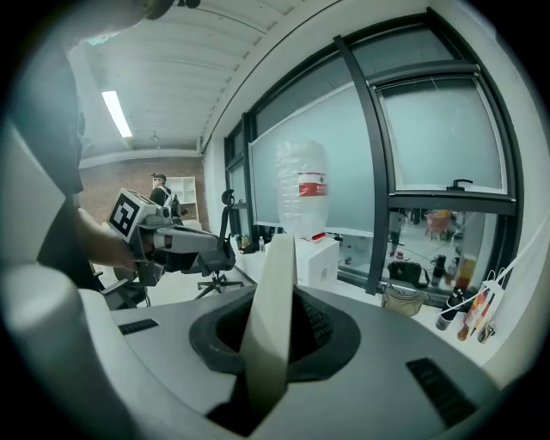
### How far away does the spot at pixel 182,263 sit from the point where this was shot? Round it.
It's 21 cm away.

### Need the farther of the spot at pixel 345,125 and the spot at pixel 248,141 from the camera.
Farther: the spot at pixel 248,141

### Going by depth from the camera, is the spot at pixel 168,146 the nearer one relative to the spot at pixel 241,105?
nope

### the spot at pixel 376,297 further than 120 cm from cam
nope

